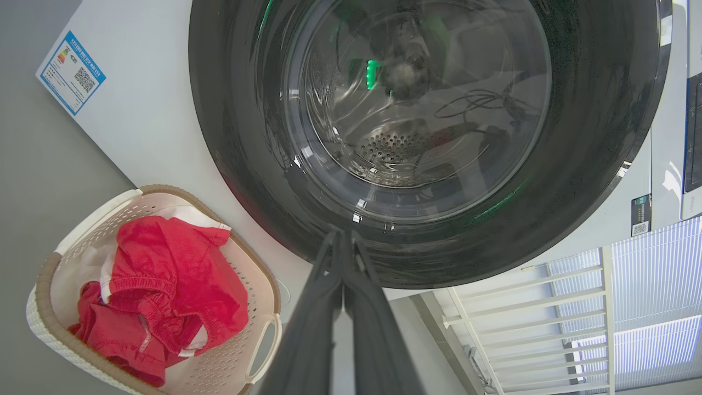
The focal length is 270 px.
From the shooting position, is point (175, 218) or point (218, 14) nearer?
point (218, 14)

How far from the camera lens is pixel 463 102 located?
302 millimetres

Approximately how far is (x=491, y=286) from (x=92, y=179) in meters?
1.406

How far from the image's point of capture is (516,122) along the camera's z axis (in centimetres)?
28.8

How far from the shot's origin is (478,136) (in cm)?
31.3

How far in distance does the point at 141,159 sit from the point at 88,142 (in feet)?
0.344

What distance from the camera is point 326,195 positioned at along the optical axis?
36.0 centimetres

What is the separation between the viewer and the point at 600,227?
327 mm

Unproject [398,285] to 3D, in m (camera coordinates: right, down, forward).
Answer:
(0.069, 0.135, 0.378)

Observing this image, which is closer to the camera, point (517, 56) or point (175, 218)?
point (517, 56)

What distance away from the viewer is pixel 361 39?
0.958 ft

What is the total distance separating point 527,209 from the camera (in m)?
0.303

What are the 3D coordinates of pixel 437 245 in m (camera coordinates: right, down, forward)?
(0.113, 0.072, 0.346)

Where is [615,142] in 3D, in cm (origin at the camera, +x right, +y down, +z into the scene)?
(25.6, -4.6, 24.8)

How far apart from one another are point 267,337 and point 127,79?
40.6 cm

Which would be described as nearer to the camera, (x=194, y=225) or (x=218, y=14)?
(x=218, y=14)

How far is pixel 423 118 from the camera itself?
32.4cm

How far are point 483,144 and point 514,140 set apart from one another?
3.2 centimetres

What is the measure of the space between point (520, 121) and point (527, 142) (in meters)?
0.024

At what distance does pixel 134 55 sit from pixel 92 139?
0.174 metres

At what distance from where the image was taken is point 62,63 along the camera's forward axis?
1.089ft
